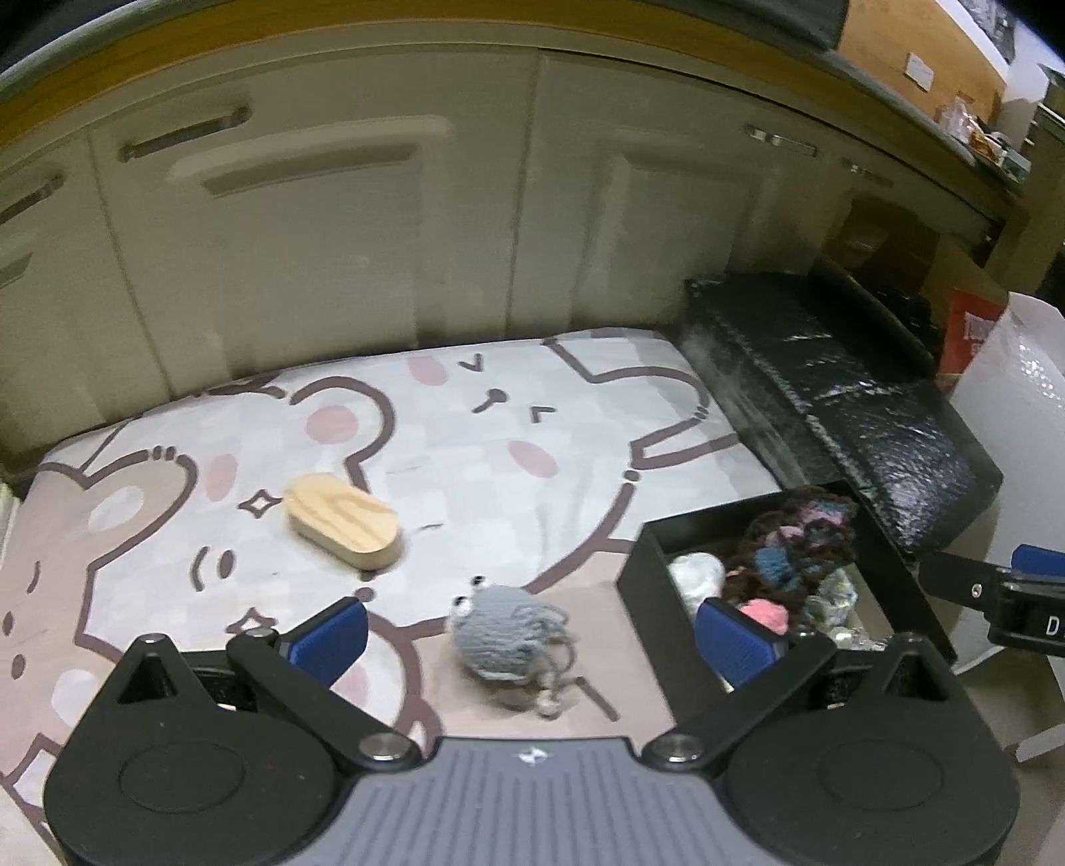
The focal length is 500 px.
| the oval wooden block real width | 48 millimeters |
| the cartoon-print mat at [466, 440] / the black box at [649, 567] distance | 192 millimeters |
